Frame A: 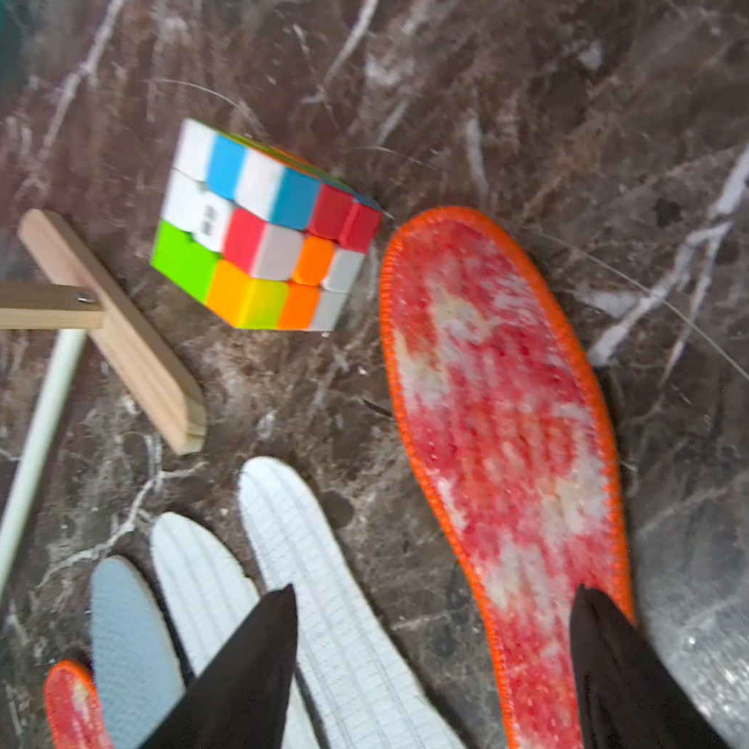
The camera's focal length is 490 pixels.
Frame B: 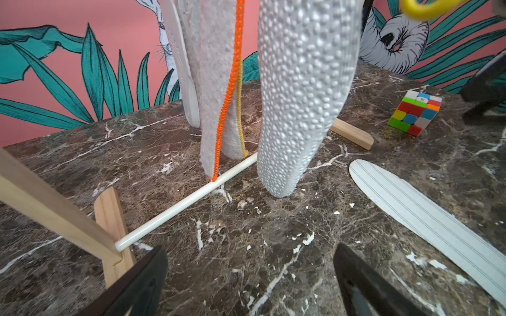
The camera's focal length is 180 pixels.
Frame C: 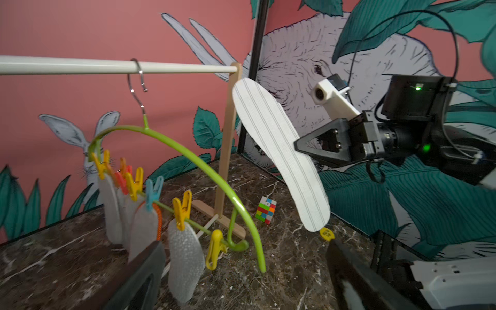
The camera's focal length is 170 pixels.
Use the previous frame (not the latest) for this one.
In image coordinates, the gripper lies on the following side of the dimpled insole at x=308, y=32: left.
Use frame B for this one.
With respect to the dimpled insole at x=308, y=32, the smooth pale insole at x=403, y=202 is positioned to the right in the frame.
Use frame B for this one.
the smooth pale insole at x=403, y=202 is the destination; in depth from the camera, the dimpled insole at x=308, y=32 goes farther
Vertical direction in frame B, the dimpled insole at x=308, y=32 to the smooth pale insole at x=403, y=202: down.
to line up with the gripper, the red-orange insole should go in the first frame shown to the left.
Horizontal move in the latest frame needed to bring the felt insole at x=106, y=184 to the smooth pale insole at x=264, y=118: right.
